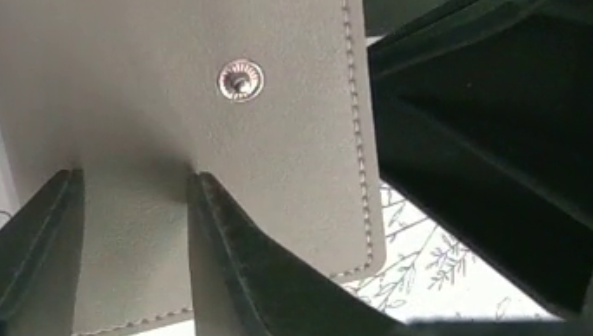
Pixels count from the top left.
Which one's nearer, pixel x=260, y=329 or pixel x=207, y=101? pixel x=260, y=329
